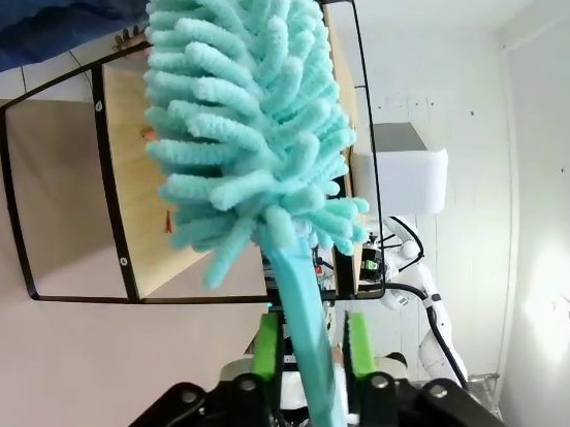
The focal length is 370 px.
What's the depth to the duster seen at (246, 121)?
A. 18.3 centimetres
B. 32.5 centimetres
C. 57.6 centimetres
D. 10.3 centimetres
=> D. 10.3 centimetres
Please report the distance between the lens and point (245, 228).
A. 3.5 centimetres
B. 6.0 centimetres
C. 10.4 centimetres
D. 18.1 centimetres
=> C. 10.4 centimetres
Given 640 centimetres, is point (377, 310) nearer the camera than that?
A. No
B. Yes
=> B. Yes
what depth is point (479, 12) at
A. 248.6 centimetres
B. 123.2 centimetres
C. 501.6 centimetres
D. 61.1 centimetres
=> A. 248.6 centimetres
